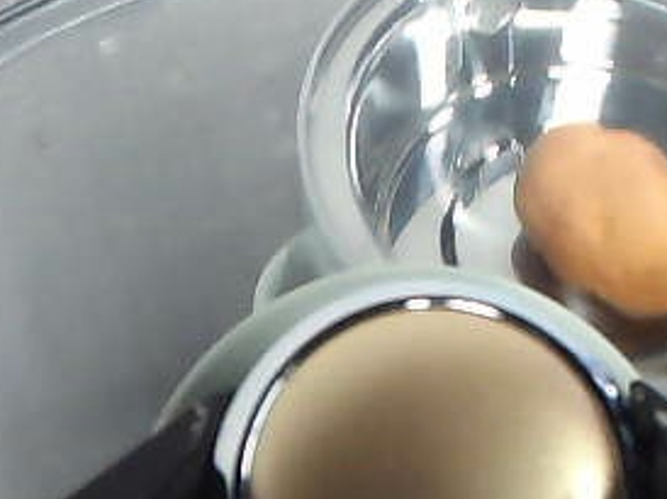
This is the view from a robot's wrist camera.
Pick the farther one: the lid at pixel x=1, y=225 or the spot at pixel x=402, y=334.
The lid at pixel x=1, y=225, I'd say.
hey which is further back, the potato at pixel x=619, y=225 or the spot at pixel x=259, y=315
That's the potato at pixel x=619, y=225.
From this vantage point, how far off is the spot at pixel x=600, y=286? Answer in centimeters.
Estimated at 41.3 cm.
How far is the spot at pixel x=1, y=351 away from the potato at pixel x=619, y=225? Answer in centimeters.
About 28.7 cm, straight-line.
Measure the spot at pixel x=110, y=174 to the lid at pixel x=1, y=225, straight line. Answer in centimeters.
Estimated: 6.0 cm.
The spot at pixel x=110, y=174 is how far from the camera? Answer in centimeters.
Roughly 53.4 cm.
